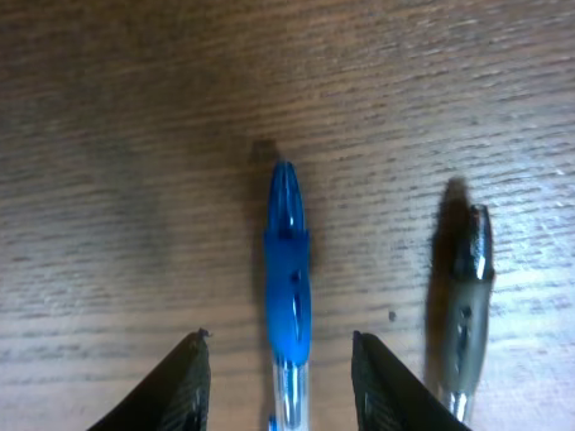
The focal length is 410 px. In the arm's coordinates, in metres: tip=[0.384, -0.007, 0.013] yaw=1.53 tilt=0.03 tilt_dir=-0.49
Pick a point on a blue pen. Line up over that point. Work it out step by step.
Blue pen: at (287, 279)
Where the gripper would land: (283, 320)
Error right in the image ≈ 0.001 m
Error up in the image ≈ 0.012 m
Image right, in the arm's axes = (cos(yaw), sin(yaw)) = (cos(1.53), sin(1.53)) = (0.041, 0.999)
Image up, in the arm's axes = (-sin(yaw), cos(yaw)) = (-0.999, 0.041)
Move = error right * image right + error up * image up = 0.001 * (0.041, 0.999) + 0.012 * (-0.999, 0.041) = (-0.012, 0.001) m
Goal = tip + move = (0.384, -0.007) + (-0.012, 0.001) = (0.372, -0.006) m
Length of the move = sqrt((-0.012)^2 + 0.001^2) = 0.012 m
Already lined up (within 0.02 m)? 0.012 < 0.02, so yes
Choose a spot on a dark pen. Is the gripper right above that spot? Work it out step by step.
Dark pen: at (461, 306)
Where the gripper would land: (283, 320)
Error right in the image ≈ 0.046 m
Error up in the image ≈ 0.003 m
Image right, in the arm's axes = (cos(yaw), sin(yaw)) = (cos(1.53), sin(1.53)) = (0.041, 0.999)
Image up, in the arm's axes = (-sin(yaw), cos(yaw)) = (-0.999, 0.041)
Move = error right * image right + error up * image up = 0.046 * (0.041, 0.999) + 0.003 * (-0.999, 0.041) = (-0.001, 0.046) m
Goal = tip + move = (0.384, -0.007) + (-0.001, 0.046) = (0.383, 0.039) m
Length of the move = sqrt((-0.001)^2 + 0.046^2) = 0.046 m
Lined up (within 0.02 m)? 0.046 >= 0.02, so no
